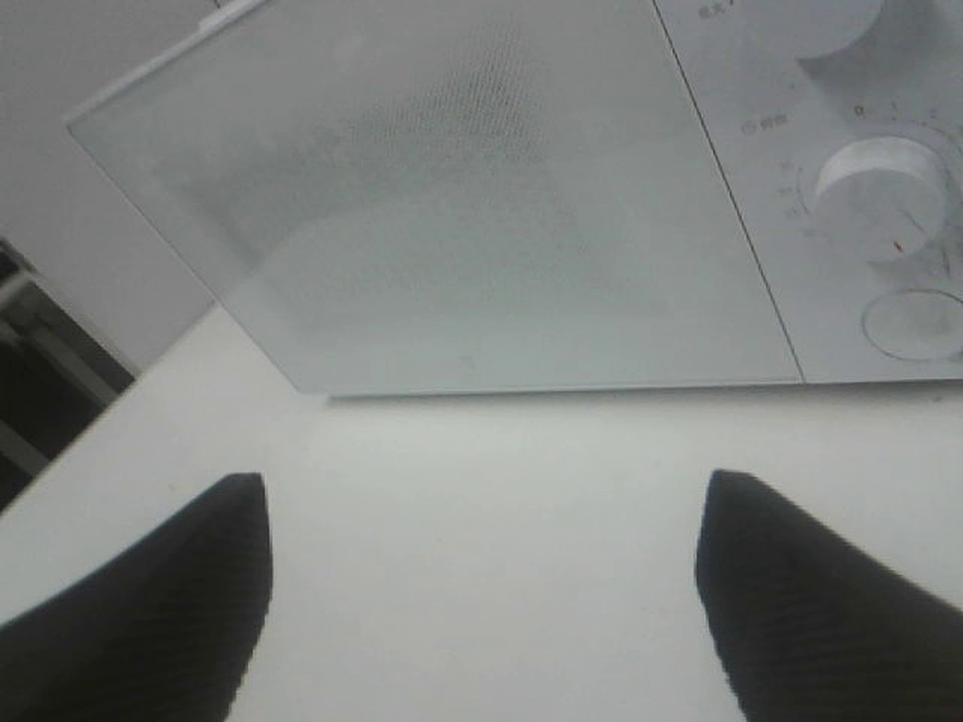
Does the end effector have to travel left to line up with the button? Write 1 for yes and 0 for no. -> 0
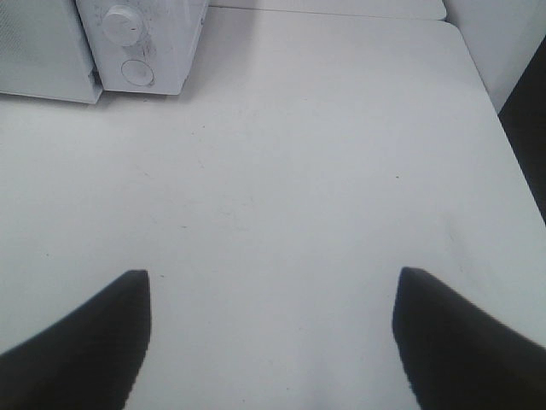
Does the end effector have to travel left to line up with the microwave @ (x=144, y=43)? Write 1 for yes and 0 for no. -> 1
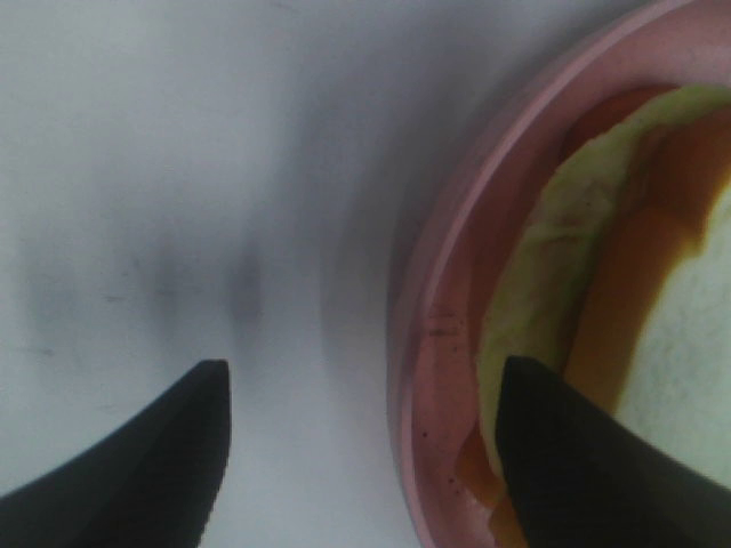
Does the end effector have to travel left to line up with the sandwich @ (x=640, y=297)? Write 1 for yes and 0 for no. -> 0
